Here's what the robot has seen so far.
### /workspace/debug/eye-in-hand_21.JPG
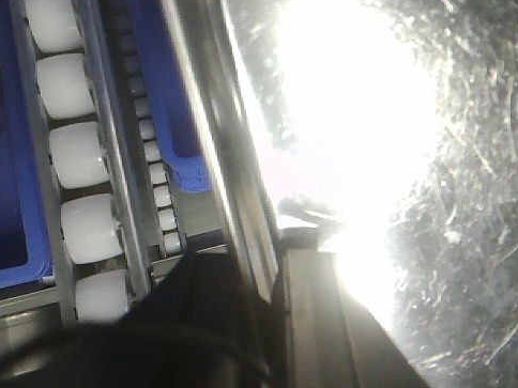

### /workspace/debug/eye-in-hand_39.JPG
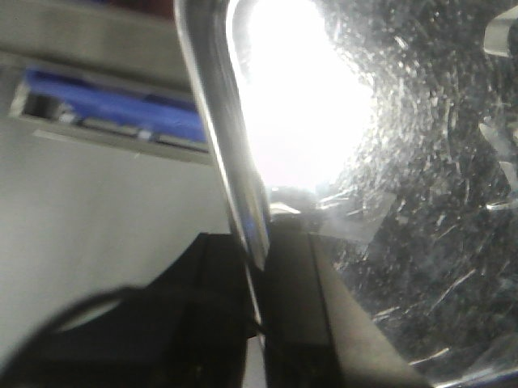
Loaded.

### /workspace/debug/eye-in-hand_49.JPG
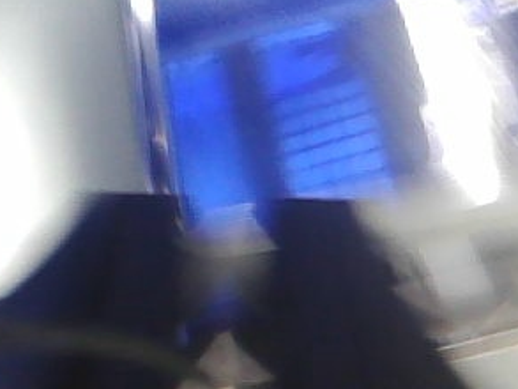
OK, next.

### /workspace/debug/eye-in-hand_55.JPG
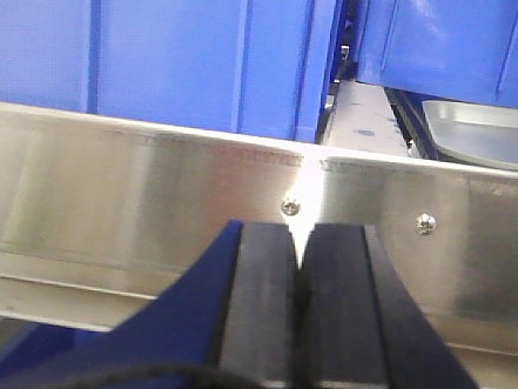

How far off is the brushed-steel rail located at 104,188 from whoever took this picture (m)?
0.265 metres
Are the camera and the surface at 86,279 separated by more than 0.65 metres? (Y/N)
N
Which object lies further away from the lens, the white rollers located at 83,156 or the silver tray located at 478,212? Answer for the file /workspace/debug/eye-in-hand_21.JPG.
The white rollers
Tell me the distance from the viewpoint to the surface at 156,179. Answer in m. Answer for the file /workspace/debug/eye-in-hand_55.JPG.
0.262 metres
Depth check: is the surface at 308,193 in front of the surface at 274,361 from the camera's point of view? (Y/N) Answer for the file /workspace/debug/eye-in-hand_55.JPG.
N
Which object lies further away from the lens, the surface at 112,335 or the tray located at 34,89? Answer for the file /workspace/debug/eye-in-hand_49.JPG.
The tray located at 34,89
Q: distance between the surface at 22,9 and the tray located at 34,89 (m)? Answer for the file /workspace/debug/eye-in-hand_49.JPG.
0.040 metres
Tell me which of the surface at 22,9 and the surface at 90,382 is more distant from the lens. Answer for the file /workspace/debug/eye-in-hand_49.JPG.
The surface at 22,9
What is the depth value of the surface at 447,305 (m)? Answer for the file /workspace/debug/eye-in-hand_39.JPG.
0.177 metres
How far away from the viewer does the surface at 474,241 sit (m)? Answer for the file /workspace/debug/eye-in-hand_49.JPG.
0.326 metres
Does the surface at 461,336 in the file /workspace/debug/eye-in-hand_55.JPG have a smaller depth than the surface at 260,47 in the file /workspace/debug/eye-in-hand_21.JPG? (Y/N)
N
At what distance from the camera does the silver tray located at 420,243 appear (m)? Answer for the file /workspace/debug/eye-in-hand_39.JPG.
0.167 metres
